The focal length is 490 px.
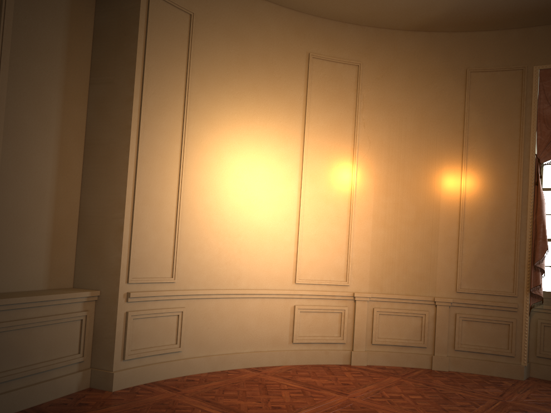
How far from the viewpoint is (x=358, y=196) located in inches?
243

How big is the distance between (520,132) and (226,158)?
3554 millimetres

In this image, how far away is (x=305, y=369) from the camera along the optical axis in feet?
18.4

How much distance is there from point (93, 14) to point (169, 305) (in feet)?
9.65

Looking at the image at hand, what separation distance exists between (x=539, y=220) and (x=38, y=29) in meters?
5.48

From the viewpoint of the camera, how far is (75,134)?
4775 millimetres

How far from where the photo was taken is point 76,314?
14.4 ft

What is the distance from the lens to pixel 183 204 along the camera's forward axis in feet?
16.9

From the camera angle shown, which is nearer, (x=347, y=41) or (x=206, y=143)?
(x=206, y=143)

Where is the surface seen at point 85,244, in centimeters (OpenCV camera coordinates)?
(-179, 36, 475)

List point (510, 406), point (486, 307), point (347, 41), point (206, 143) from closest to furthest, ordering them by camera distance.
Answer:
1. point (510, 406)
2. point (206, 143)
3. point (486, 307)
4. point (347, 41)

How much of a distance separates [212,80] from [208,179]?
1.07 meters

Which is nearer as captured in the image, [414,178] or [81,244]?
[81,244]

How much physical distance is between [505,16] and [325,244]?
343 cm

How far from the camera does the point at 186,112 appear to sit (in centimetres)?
519

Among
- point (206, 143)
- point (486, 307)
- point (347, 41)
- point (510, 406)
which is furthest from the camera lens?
point (347, 41)

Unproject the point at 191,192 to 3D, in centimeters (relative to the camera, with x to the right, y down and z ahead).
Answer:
(-88, -14, 523)

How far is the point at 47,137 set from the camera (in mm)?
4466

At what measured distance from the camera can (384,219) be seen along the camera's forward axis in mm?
6159

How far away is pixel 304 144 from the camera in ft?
19.7

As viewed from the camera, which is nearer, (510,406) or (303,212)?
(510,406)

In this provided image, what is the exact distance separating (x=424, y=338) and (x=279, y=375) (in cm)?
195

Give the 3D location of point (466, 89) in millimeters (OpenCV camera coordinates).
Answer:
(2406, -1478, 6191)
